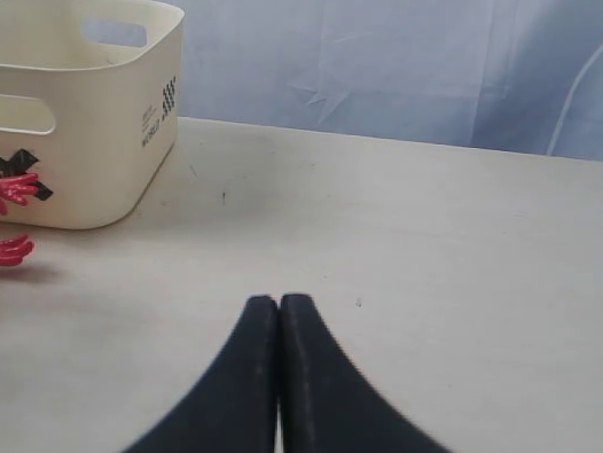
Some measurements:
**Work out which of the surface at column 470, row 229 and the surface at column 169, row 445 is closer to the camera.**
surface at column 169, row 445

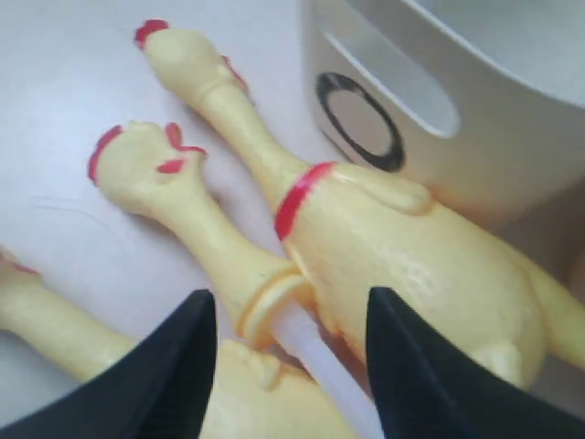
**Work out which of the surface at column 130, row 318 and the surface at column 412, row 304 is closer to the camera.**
surface at column 412, row 304

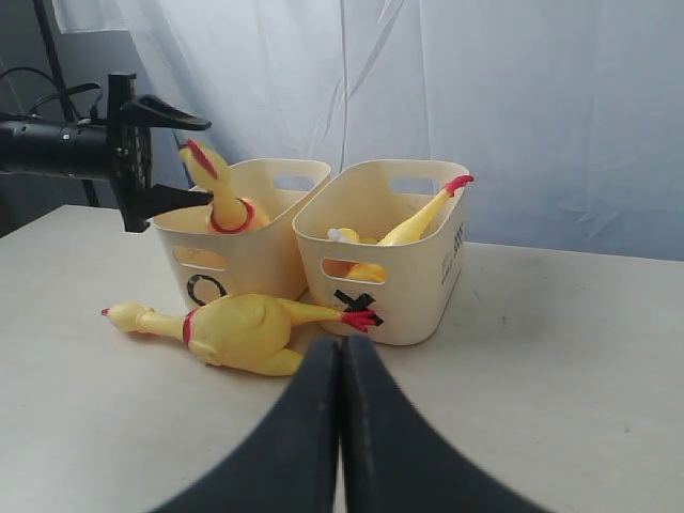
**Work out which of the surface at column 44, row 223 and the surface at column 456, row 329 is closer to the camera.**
surface at column 456, row 329

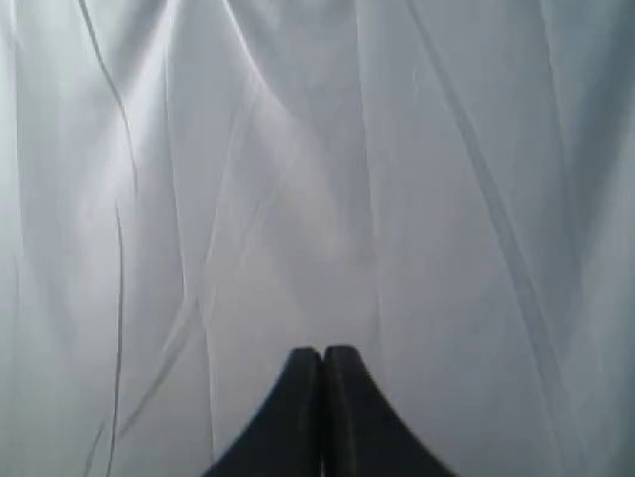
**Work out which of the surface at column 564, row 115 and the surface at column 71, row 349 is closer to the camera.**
surface at column 564, row 115

